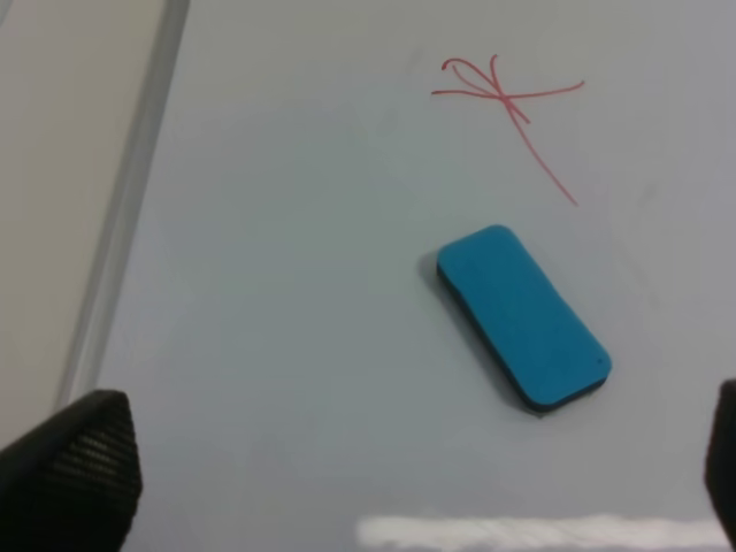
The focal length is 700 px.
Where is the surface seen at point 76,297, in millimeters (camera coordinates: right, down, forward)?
(-168, 15, 407)

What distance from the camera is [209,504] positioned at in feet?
1.148

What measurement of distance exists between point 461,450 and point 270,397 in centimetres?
10.4

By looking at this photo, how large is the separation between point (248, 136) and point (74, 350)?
6.59 inches

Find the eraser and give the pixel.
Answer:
[524, 316]

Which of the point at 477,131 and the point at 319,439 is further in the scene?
the point at 477,131

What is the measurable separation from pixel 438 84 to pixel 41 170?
0.836 ft

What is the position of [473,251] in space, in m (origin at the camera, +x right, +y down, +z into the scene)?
(0.059, -0.012, 0.389)

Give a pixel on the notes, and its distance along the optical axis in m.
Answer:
(506, 98), 0.451 m

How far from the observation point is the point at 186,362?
1.267 ft

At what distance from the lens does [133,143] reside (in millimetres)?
455

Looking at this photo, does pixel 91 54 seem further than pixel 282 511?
Yes

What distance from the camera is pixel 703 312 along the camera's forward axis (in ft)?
1.253

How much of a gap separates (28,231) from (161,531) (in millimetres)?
194

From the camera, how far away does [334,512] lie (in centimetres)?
34.4

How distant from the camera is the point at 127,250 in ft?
1.376

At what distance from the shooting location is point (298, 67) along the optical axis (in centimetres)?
47.2

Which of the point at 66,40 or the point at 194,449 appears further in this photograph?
the point at 66,40

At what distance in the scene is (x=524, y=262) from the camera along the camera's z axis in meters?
0.384
